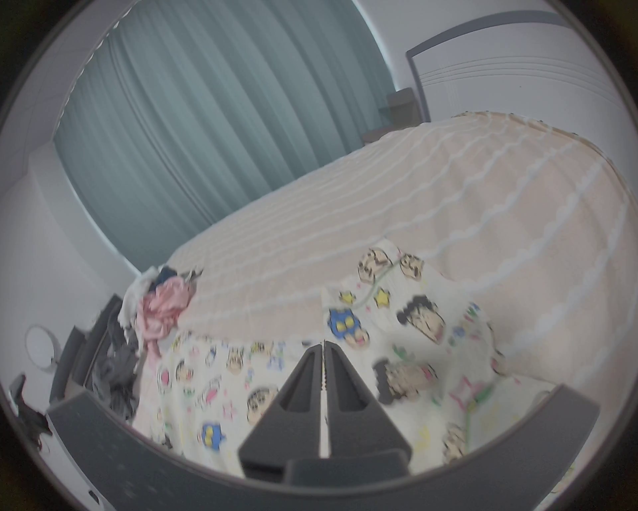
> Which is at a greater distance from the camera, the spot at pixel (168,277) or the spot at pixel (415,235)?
spot at pixel (168,277)
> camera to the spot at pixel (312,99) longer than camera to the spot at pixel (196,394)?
Yes.
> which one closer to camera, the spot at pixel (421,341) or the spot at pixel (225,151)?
spot at pixel (421,341)
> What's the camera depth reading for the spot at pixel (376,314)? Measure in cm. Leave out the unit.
18.2
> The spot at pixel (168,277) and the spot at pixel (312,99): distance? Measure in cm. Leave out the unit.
124.0
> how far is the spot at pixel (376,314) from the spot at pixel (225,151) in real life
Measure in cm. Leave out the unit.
135.6
